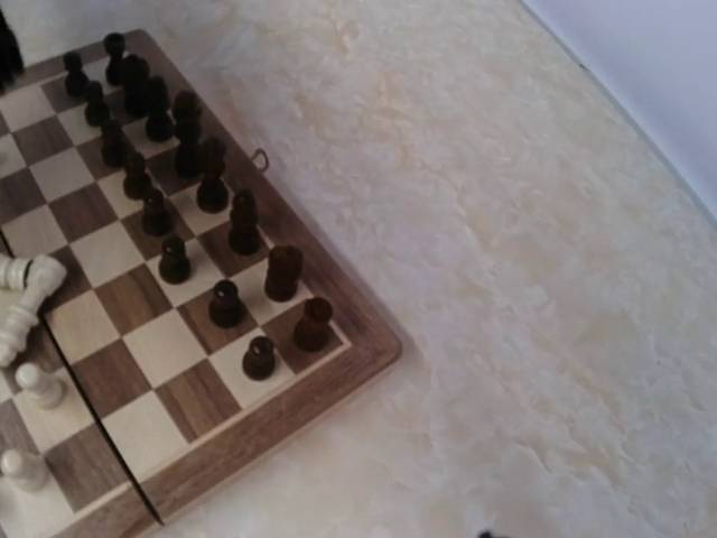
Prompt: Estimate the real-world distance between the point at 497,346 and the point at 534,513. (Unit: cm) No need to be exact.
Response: approx 10 centimetres

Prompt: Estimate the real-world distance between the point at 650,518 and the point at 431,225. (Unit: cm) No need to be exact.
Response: approx 22 centimetres

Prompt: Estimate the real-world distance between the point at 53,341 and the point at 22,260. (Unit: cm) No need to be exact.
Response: approx 4 centimetres

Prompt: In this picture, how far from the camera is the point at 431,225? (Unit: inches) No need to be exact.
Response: Roughly 14 inches from the viewpoint.

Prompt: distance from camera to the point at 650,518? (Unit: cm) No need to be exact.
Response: That's 29 centimetres.

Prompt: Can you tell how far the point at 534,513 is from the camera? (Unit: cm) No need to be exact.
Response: Roughly 28 centimetres.

